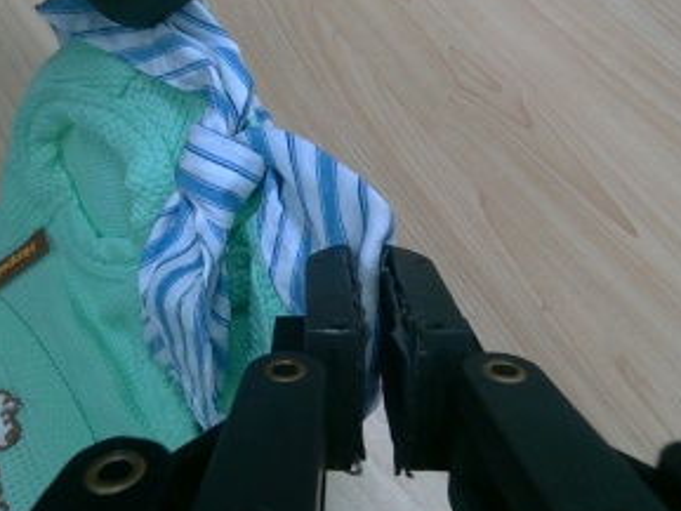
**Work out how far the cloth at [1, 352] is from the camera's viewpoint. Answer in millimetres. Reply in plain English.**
Seen from the camera, the cloth at [1, 352] lies at a depth of 189 mm.

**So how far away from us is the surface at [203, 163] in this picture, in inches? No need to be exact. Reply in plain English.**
In camera coordinates, the surface at [203, 163] has a depth of 4 in.

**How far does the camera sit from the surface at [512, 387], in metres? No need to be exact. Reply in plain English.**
The range from the camera to the surface at [512, 387] is 0.07 m.

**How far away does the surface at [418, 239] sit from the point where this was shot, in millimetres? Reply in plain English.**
The range from the camera to the surface at [418, 239] is 228 mm.

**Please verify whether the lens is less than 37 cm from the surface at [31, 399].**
Yes.

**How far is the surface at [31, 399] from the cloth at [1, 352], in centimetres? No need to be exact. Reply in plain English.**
The actual distance between the surface at [31, 399] and the cloth at [1, 352] is close to 2 cm.

